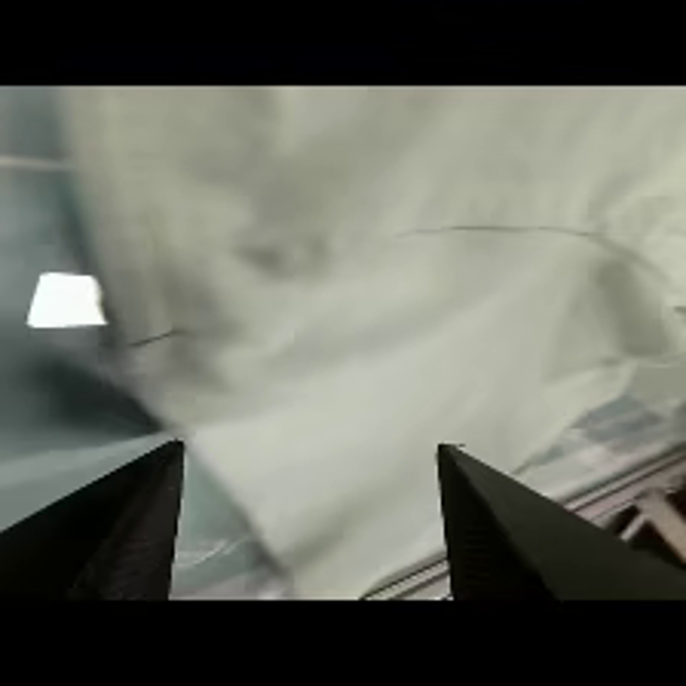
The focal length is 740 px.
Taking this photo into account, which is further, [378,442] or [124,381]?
[378,442]

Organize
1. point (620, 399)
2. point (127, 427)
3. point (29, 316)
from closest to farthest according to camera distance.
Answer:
point (29, 316), point (127, 427), point (620, 399)

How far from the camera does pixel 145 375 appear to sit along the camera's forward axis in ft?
0.548

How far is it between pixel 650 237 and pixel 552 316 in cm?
5.3

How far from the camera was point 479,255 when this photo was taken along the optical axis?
0.723 feet

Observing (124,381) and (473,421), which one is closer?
(124,381)

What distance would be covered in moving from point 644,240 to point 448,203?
0.132 meters

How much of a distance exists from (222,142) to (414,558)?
0.266 metres

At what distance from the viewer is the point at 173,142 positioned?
134mm

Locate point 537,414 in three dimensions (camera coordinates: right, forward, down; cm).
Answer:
(10.0, 33.6, 2.8)

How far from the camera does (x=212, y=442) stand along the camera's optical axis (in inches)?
7.82

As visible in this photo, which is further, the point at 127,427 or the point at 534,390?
the point at 534,390

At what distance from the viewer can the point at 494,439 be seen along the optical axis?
32.3 cm

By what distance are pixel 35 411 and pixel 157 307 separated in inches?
1.32

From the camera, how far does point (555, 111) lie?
0.200m

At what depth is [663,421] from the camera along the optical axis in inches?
19.52

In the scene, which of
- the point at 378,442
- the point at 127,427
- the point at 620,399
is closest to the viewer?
the point at 127,427

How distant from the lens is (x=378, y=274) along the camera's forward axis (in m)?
0.197

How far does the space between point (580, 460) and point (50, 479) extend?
1.100ft

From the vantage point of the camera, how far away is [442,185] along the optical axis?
0.190 m

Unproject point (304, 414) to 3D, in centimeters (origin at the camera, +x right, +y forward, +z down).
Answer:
(-0.4, 21.8, 1.8)

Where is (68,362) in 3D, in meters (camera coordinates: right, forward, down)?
(-0.052, 0.152, 0.002)

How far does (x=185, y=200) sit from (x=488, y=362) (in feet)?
0.521
